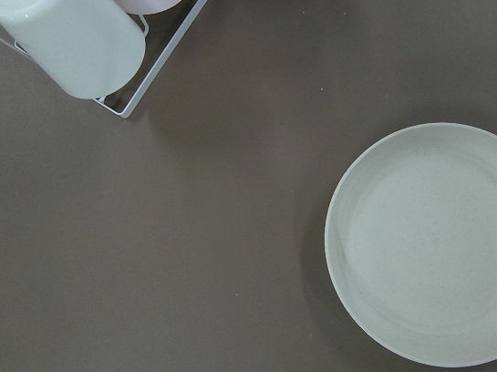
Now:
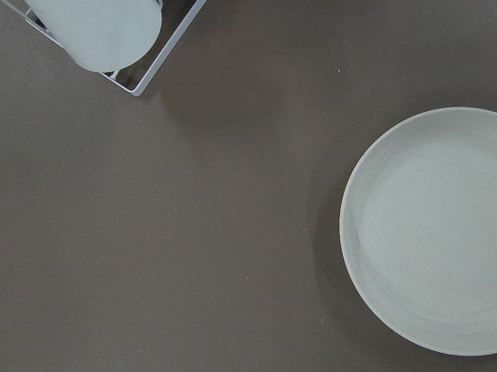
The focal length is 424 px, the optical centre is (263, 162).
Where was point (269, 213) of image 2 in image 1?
[257, 230]
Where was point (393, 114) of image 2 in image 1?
[376, 130]
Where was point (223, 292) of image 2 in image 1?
[213, 309]
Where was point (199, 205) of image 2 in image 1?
[188, 224]
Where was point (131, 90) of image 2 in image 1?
[120, 113]
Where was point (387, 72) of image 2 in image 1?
[369, 89]
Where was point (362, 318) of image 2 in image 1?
[350, 332]
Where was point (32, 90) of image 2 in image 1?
[23, 114]
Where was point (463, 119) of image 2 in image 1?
[444, 134]
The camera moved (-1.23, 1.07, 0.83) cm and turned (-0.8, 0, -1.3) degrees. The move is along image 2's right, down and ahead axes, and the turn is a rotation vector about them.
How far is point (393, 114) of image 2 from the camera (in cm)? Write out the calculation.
Same point in image 1: (376, 130)
Lens distortion: small
Without the rotation = (376, 130) rotated by (0.8, 0, 1.3) degrees = (377, 127)
Shift in x = 377 - 393 = -16 px
Pixels from centre = 377 - 263 = 114 px
Depth = (focal length × move right - pixels from centre × move ahead) / shift = (424 × (-1.23) - 114 × 0.83) / (-16) = (-521.52 - 94.62) / (-16) = -616.14 / (-16) = 38.5 cm
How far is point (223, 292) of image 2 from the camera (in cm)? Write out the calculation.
Same point in image 1: (213, 309)
Lens distortion: small
Without the rotation = (213, 309) rotated by (0.8, 0, 1.3) degrees = (210, 301)
Shift in x = 210 - 223 = -13 px
Pixels from centre = 210 - 263 = -53 px
Depth = (focal length × move right - pixels from centre × move ahead) / shift = (424 × (-1.23) - (-53) × 0.83) / (-13) = (-521.52 - (-43.99)) / (-13) = -477.53 / (-13) = 36.7 cm
